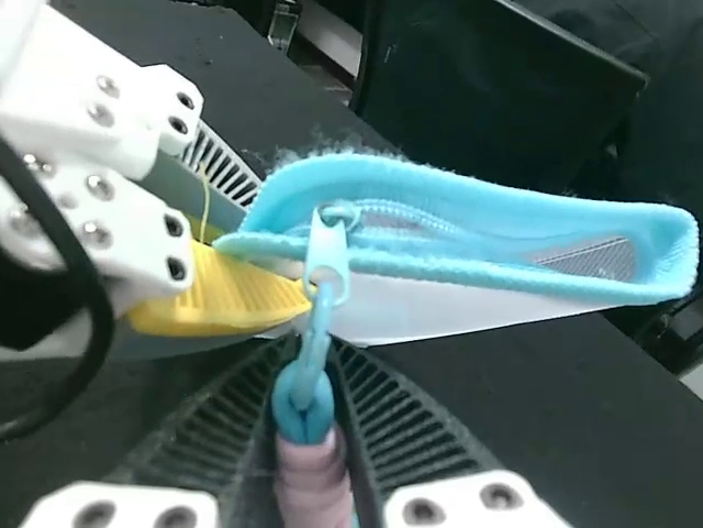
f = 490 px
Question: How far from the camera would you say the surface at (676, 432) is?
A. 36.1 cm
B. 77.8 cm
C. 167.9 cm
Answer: A.

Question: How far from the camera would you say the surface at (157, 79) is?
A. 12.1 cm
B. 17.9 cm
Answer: A.

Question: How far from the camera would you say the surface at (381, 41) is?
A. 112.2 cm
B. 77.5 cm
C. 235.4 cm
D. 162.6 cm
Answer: B.

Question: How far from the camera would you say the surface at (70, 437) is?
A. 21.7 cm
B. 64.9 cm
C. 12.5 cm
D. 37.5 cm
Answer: A.

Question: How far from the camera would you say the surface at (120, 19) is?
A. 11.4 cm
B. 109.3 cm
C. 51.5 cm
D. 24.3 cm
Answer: C.

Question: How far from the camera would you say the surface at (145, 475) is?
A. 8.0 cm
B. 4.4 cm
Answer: A.

